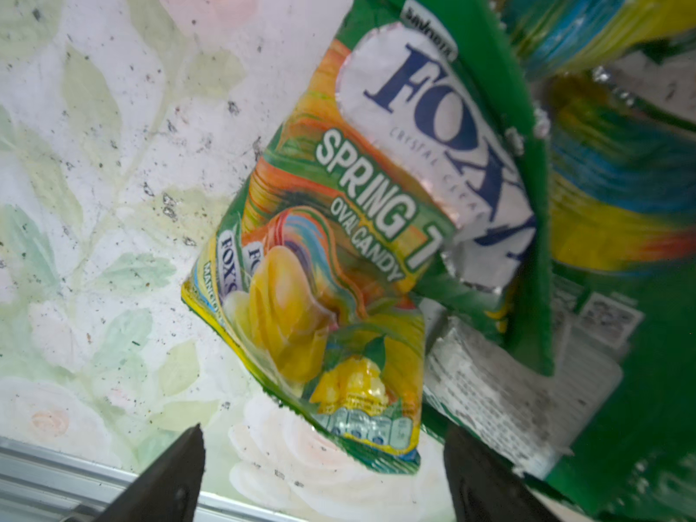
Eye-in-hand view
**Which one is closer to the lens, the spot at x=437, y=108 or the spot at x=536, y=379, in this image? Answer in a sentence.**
Comparing the spot at x=437, y=108 with the spot at x=536, y=379, the nearer to the camera is the spot at x=437, y=108.

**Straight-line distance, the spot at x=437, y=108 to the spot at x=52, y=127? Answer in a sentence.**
A string stretched from the spot at x=437, y=108 to the spot at x=52, y=127 would measure 16.5 centimetres.

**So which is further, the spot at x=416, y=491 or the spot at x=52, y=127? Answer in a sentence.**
Depth comparison of the spot at x=416, y=491 and the spot at x=52, y=127: the farther is the spot at x=416, y=491.

